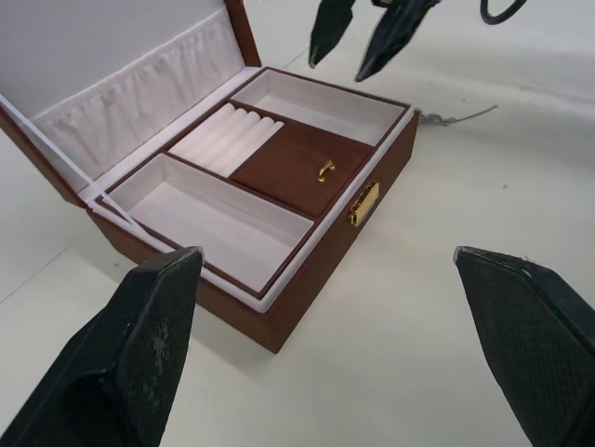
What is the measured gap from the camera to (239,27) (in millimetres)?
353

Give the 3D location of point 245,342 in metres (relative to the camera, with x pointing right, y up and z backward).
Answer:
(-0.035, -0.081, -0.247)

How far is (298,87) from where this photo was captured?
14.25 inches

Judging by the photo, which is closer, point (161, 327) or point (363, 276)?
point (161, 327)

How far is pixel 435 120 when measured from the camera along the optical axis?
0.380 m

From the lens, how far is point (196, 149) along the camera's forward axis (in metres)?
0.302

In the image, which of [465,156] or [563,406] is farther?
[465,156]

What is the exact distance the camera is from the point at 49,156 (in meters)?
0.254

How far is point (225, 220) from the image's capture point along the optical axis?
29.0cm

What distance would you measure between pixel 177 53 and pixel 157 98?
43 millimetres

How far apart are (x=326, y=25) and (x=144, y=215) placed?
20.0 centimetres

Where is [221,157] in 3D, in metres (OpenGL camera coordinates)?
(-0.061, 0.053, -0.298)

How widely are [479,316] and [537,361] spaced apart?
22 millimetres

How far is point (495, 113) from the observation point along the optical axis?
0.378 metres

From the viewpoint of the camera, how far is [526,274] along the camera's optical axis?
0.074m

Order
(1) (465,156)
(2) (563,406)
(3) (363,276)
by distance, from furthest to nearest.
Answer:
1. (1) (465,156)
2. (3) (363,276)
3. (2) (563,406)

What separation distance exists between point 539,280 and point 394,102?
0.897 feet

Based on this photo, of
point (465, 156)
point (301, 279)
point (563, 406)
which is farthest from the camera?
point (465, 156)

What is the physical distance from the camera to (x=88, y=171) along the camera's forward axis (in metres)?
0.280

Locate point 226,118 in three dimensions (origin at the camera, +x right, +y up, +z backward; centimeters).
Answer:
(-6.3, 9.2, -32.3)

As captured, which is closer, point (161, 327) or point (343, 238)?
point (161, 327)

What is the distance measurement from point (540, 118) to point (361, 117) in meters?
0.188

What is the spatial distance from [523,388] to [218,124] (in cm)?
29.6
